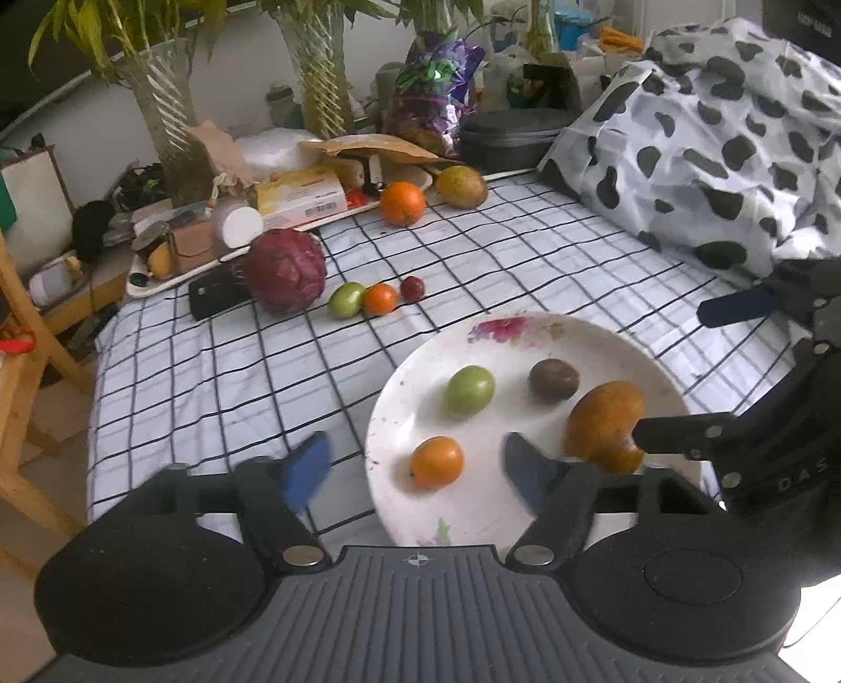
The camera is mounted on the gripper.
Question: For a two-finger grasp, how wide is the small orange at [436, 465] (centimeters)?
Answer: ~3.1 cm.

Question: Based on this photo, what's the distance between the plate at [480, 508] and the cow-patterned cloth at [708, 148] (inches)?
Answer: ~22.9 in.

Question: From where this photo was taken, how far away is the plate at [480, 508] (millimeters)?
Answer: ~210 mm.

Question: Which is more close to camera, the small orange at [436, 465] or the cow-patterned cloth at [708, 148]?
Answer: The small orange.

